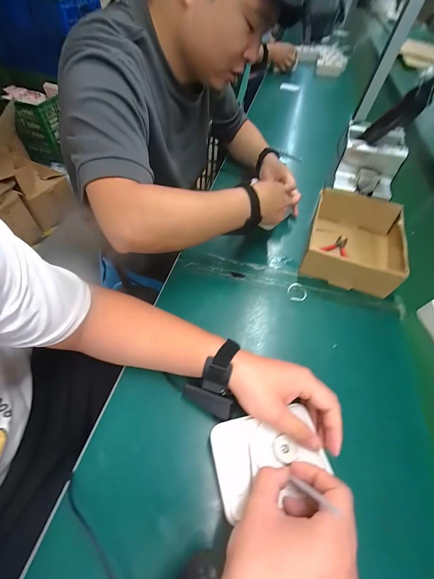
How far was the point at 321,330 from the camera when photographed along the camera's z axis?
454 millimetres

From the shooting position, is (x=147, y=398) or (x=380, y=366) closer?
(x=147, y=398)

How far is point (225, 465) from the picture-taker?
29.6cm

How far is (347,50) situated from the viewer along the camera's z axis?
127.7 centimetres

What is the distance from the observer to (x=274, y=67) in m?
1.202

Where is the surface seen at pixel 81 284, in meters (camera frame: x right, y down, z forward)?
(-0.191, -0.007, 0.358)

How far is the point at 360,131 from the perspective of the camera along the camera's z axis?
0.560 meters

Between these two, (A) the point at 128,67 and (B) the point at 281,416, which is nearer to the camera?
(B) the point at 281,416

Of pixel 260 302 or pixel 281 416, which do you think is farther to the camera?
pixel 260 302

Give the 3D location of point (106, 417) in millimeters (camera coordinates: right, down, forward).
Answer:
(-151, 175, 349)

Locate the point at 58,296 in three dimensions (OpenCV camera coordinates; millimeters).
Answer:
(-196, 8, 314)

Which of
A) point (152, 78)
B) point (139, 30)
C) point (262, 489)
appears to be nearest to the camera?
point (262, 489)

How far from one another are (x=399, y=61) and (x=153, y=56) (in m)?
1.823

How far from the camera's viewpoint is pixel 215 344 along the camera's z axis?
1.088ft

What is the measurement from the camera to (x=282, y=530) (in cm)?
20.5

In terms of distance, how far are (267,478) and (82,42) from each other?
0.615 m

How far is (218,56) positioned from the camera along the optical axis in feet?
1.576

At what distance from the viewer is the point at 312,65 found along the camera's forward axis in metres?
1.359

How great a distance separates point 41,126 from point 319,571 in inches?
93.03

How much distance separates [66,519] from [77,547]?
0.099ft

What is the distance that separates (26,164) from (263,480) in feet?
6.085

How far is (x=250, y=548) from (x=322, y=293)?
1.275ft

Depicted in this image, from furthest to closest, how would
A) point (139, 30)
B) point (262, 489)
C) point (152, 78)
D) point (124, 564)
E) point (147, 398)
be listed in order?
point (152, 78) > point (139, 30) > point (147, 398) > point (124, 564) > point (262, 489)
